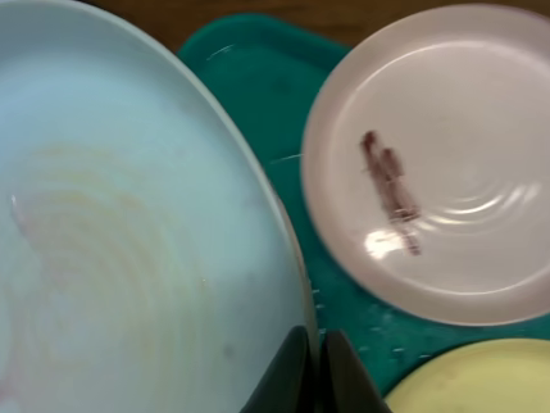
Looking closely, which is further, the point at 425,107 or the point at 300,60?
the point at 300,60

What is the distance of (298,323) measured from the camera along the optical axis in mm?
101

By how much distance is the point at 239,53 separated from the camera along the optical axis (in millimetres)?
305

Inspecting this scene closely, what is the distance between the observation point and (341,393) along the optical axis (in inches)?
2.51

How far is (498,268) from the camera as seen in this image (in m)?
0.224

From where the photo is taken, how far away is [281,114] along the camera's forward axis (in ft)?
0.932

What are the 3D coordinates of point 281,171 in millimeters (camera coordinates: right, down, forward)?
(5, -23, 273)

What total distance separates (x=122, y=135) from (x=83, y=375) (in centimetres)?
7.0

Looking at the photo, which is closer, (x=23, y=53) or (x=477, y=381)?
(x=23, y=53)

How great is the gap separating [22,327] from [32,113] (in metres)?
0.067

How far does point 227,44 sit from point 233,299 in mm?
245

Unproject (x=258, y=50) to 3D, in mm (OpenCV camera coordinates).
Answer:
(-11, -113, 302)

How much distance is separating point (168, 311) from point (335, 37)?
0.244 meters

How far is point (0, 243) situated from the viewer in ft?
0.463

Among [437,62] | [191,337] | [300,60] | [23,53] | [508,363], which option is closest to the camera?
[191,337]

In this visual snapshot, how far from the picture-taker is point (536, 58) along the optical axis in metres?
0.225

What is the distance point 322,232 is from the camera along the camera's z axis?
0.788ft

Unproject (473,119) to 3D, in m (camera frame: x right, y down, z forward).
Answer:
(0.124, -0.054, 0.246)

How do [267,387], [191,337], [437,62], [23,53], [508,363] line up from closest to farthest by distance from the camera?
[267,387] → [191,337] → [23,53] → [508,363] → [437,62]

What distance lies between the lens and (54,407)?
0.429 feet

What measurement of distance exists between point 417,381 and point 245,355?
14.8 centimetres

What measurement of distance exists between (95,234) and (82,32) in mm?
59

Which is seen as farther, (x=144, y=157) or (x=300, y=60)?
(x=300, y=60)
